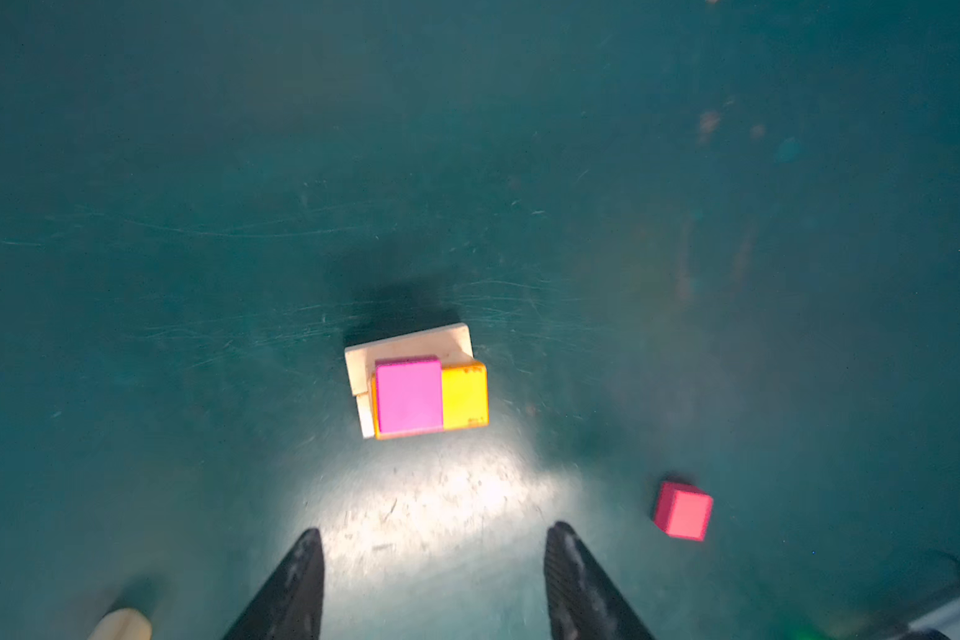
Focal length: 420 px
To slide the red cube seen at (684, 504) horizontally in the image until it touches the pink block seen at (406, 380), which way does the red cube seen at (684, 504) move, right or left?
left
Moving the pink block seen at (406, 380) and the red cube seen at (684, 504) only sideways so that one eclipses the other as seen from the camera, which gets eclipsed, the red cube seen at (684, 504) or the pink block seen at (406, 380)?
the red cube
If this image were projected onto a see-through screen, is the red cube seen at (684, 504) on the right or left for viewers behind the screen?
left
